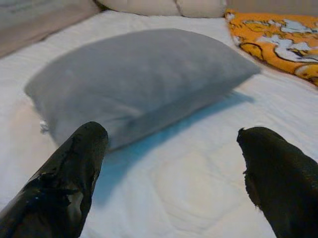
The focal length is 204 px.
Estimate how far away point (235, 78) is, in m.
0.389
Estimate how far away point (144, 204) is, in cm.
28.5
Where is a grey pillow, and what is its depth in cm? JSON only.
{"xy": [143, 74], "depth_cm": 28.2}
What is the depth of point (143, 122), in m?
0.293
